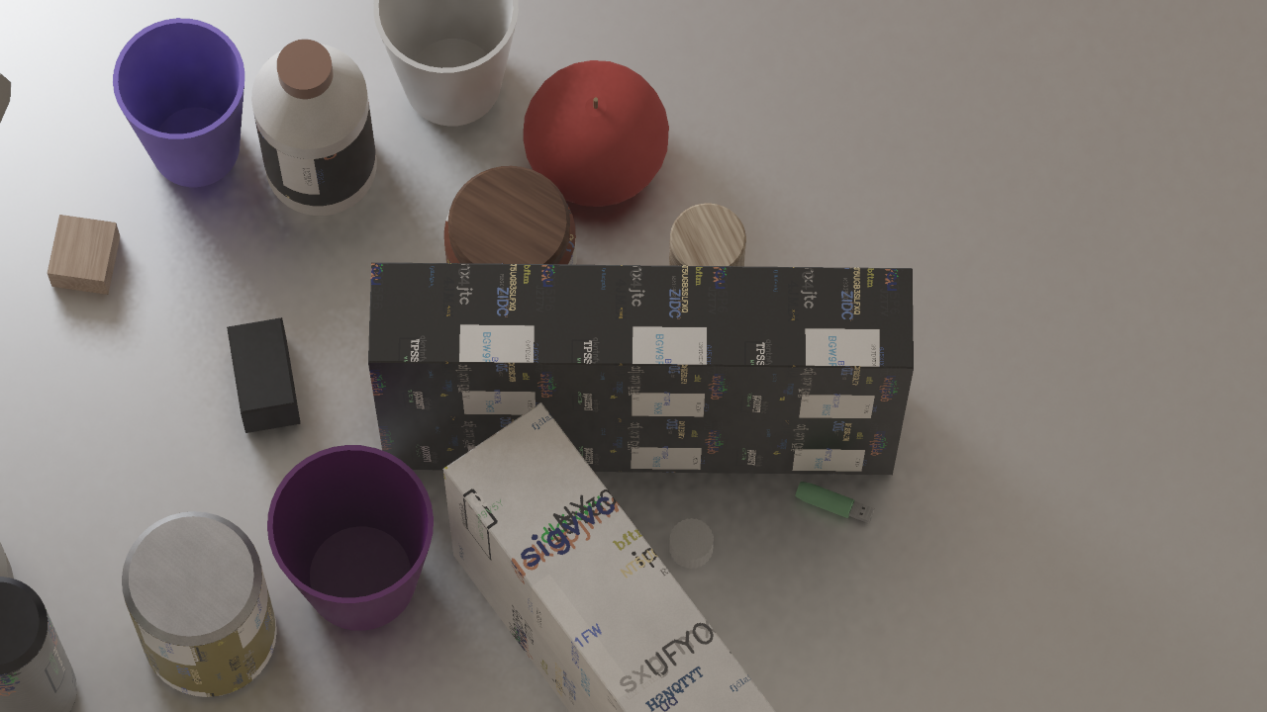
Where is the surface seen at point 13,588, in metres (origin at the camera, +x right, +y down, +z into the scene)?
(-0.322, 0.121, 2.183)

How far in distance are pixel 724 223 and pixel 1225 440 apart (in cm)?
30.9

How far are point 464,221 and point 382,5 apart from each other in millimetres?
140

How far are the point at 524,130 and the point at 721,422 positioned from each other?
0.222 meters

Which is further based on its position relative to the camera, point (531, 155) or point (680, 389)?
point (531, 155)

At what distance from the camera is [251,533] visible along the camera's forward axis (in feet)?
7.658

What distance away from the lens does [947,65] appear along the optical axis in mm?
2433

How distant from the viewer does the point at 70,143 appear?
2414mm

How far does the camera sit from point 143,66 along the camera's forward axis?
2355mm

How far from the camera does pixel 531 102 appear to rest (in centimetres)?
236.9

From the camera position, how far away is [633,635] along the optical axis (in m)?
2.156

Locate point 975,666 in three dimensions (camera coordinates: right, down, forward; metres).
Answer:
(0.188, 0.171, 2.310)

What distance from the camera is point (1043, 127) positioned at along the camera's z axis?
2420 mm

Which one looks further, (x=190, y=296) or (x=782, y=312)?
(x=190, y=296)

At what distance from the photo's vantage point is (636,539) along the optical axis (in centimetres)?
217.3

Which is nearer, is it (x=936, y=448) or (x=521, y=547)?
(x=521, y=547)

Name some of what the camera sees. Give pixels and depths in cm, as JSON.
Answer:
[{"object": "bottle", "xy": [315, 128], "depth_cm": 230.0}, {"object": "cup", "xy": [448, 53], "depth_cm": 243.0}]

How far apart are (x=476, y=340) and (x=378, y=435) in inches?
7.37
